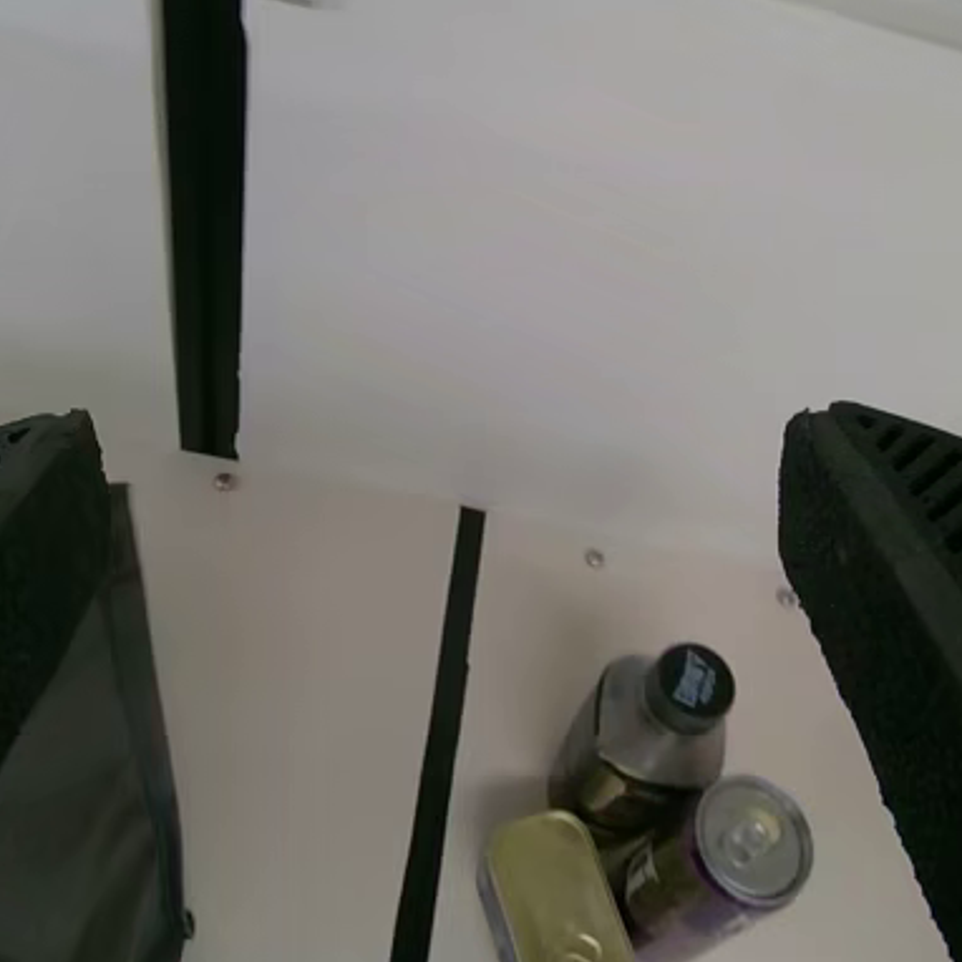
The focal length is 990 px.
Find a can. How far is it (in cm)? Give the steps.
Location: (729, 865)
Edge pixels: (680, 821), (742, 928)
Size in the image = √((742 - 680)² + (928 - 821)²) = 124 px
Physical size ≈ 5.1 cm
Distance from the camera = focal length × physical size / size in the image = 990 × 5.1 / 124 = 40.7 cm
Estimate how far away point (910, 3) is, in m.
0.573
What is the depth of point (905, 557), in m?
0.084
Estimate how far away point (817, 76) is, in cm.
42.8
